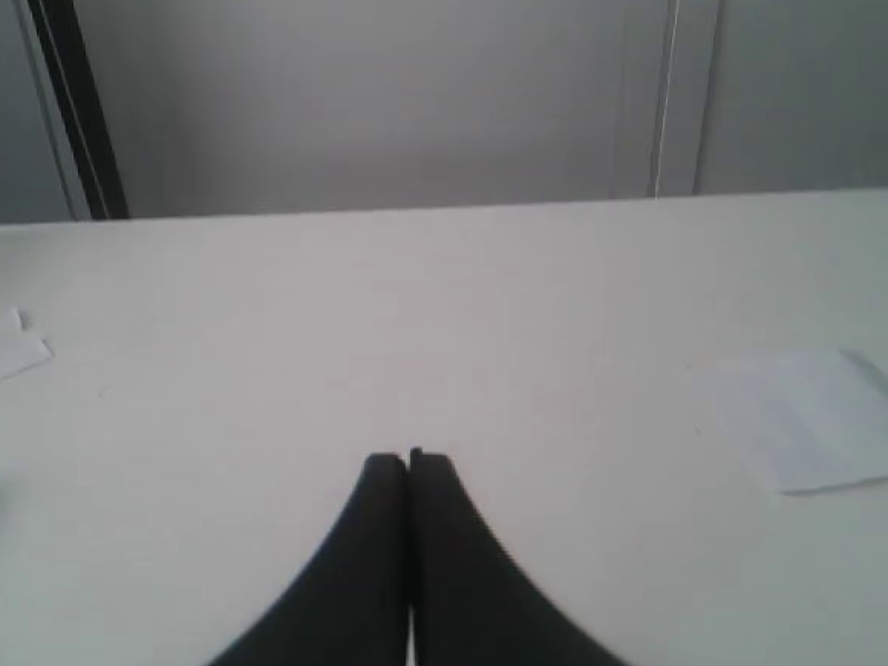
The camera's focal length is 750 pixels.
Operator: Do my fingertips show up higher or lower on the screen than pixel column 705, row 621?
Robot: Higher.
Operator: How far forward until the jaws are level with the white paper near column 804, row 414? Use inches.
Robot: 11.0 inches.
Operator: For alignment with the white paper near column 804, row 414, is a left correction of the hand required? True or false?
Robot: False.
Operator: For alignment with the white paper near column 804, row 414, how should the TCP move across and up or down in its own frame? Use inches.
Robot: Right 9.0 inches; down 5.3 inches.
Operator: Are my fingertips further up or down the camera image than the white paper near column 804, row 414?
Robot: Down.
